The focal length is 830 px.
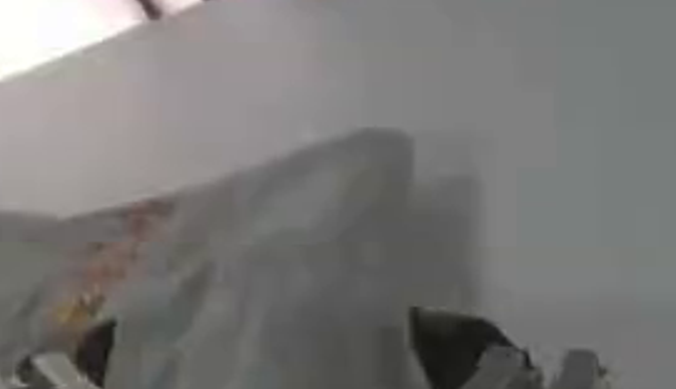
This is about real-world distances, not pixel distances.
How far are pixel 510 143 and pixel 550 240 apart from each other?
0.053 meters

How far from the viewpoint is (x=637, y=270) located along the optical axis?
0.239m

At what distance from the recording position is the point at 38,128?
0.549 metres

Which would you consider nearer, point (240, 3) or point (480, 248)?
point (480, 248)

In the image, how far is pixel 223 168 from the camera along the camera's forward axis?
1.275 feet

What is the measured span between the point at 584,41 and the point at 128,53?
1.135 ft

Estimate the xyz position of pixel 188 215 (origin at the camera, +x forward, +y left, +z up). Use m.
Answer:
(0.355, 0.065, -0.009)

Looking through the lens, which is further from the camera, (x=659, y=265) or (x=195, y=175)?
(x=195, y=175)

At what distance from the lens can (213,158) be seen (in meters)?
0.400

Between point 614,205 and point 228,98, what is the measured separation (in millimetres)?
238

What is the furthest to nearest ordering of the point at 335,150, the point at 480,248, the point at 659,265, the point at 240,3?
the point at 240,3, the point at 335,150, the point at 480,248, the point at 659,265

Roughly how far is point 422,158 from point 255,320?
0.298ft

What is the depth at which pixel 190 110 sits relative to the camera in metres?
0.450

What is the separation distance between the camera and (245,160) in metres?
0.383

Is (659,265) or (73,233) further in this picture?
(73,233)

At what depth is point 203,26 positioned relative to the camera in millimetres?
537

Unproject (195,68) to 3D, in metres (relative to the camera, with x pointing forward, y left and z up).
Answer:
(0.494, 0.087, 0.076)

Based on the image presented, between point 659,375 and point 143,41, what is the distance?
44.8 cm

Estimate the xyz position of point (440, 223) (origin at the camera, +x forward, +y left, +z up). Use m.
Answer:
(0.290, -0.034, -0.010)

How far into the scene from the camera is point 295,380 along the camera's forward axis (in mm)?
260

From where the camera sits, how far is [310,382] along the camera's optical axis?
0.258 m

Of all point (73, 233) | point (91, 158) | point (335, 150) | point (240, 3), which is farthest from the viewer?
point (240, 3)

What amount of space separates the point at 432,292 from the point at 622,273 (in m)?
0.057
